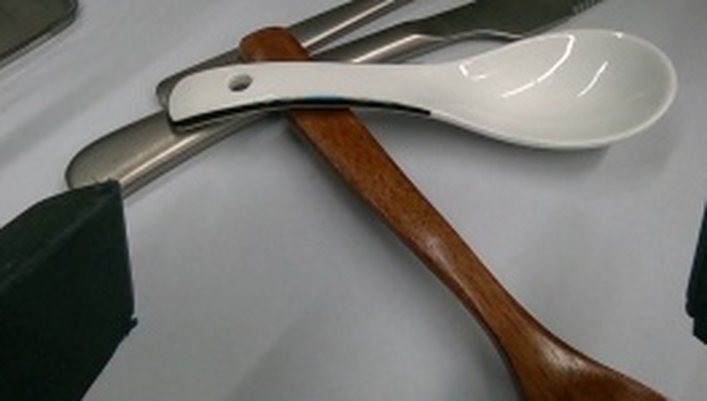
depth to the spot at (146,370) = 126 mm.
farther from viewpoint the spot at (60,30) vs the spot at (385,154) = The spot at (60,30).
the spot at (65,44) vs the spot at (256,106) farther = The spot at (65,44).
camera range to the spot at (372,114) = 168 mm.
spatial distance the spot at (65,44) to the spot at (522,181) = 142 mm.
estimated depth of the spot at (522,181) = 158 mm.
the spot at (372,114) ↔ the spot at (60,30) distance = 102 mm.
